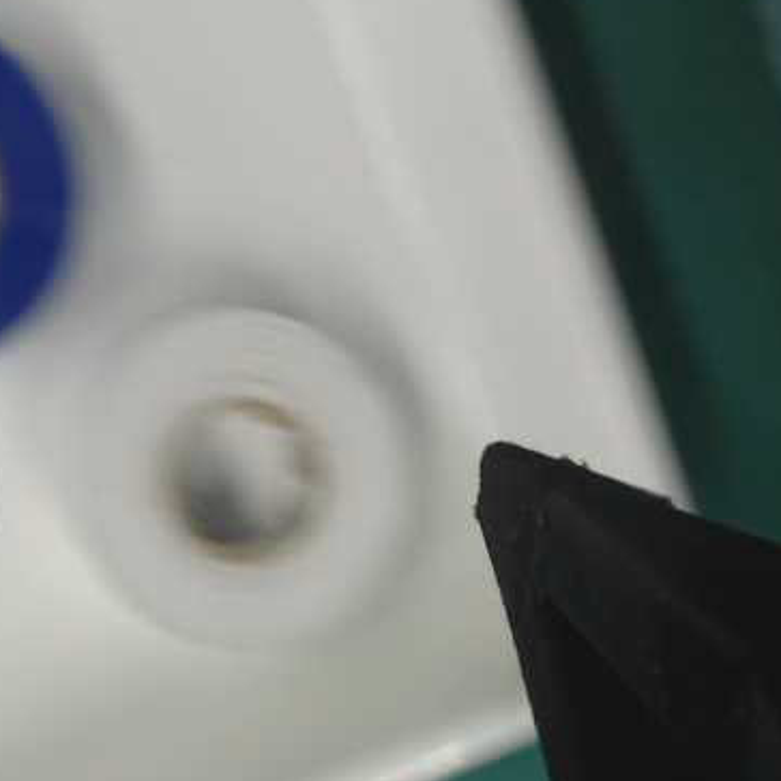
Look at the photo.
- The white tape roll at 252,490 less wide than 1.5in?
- no
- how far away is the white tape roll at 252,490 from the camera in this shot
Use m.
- 0.31m
